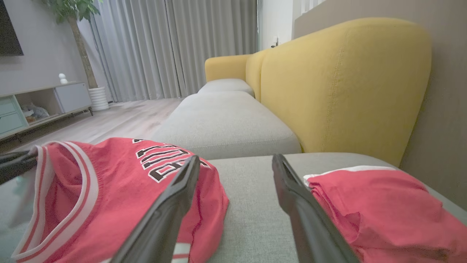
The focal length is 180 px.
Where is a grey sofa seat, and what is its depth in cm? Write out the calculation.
Location: (221, 125)
Edge pixels: (157, 129), (280, 120)
Size in pixels = sqrt((280 - 157)^2 + (129 - 120)^2) = 123 px
Real size: about 50.6 cm
Depth = focal length * real size / size in pixels = 180 * 50.6 / 123 = 74.0 cm
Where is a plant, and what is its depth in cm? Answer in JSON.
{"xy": [70, 10], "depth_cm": 231.1}
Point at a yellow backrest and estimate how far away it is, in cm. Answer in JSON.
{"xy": [344, 76], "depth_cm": 47.4}
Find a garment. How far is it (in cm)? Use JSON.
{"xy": [103, 181], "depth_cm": 21.2}
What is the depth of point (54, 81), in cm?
235.7
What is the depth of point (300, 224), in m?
0.07
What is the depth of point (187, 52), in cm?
332.7
